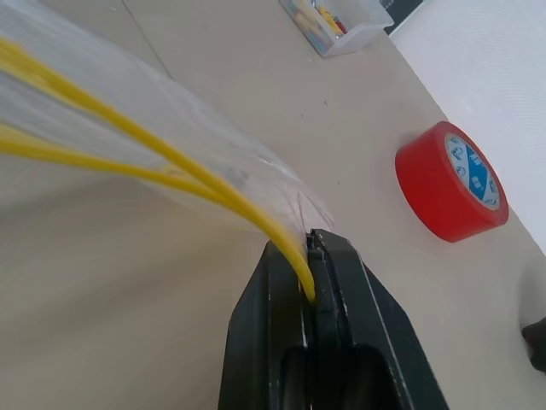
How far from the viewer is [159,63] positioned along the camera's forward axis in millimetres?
209

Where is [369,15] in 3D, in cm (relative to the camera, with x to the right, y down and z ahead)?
(11.5, -21.6, 37.6)

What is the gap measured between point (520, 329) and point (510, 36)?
0.472 m

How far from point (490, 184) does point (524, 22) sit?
375mm

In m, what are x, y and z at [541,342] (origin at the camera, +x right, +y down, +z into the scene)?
(0.262, 0.132, 0.318)

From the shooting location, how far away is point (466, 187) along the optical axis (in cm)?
29.4

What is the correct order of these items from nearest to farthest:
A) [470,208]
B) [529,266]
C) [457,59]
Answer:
[470,208]
[529,266]
[457,59]

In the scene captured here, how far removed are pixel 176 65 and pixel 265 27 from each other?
128 millimetres

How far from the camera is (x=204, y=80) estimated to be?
0.740ft

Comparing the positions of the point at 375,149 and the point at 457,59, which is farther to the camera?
the point at 457,59

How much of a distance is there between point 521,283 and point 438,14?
49.2 cm

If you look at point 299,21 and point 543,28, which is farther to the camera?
point 543,28

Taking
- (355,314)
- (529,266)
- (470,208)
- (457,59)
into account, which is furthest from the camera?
(457,59)

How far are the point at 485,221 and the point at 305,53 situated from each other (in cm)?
22.8

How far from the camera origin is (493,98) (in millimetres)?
572

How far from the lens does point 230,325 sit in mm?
64

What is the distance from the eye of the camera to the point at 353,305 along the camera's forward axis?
0.199 ft

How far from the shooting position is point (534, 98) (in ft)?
1.757

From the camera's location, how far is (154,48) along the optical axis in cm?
21.3

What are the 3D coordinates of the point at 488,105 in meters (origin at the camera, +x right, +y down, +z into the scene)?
(0.385, -0.176, 0.579)

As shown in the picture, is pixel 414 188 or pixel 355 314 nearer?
pixel 355 314

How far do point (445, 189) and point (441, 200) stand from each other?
0.035 ft

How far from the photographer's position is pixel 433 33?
0.613 meters
